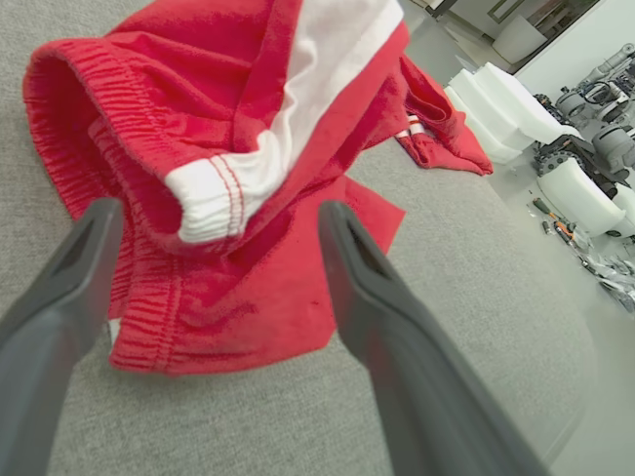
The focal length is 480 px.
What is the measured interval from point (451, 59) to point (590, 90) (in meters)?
0.874

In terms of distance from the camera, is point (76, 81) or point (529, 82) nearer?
point (76, 81)

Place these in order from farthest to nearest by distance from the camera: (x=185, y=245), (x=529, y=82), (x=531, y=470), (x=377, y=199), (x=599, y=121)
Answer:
(x=529, y=82)
(x=599, y=121)
(x=377, y=199)
(x=185, y=245)
(x=531, y=470)

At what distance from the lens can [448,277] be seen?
35.5 centimetres

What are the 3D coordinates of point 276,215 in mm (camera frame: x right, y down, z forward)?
(-11, -7, 136)

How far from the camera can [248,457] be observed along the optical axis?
170mm

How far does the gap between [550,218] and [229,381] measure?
235.4cm

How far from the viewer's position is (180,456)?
15.0cm

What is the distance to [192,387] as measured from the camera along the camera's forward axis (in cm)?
16.3

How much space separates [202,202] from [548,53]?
13.677 ft

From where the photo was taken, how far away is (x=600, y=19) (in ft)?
11.485

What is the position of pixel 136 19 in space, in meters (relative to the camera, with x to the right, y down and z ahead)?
(-0.062, -0.076, 0.151)

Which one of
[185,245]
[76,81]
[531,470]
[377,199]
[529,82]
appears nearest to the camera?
[531,470]

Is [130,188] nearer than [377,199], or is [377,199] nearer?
[130,188]

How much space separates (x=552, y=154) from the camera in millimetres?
2636

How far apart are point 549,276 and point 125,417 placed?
19.46 inches

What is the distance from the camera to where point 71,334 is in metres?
0.071

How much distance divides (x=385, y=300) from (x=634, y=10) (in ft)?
13.498

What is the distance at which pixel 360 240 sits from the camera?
0.098m

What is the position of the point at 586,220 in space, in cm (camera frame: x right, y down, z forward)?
(119.1, -8.9, 245.6)

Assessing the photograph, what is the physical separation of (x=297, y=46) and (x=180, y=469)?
5.46 inches

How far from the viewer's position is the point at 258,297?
132mm

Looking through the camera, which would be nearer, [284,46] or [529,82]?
[284,46]
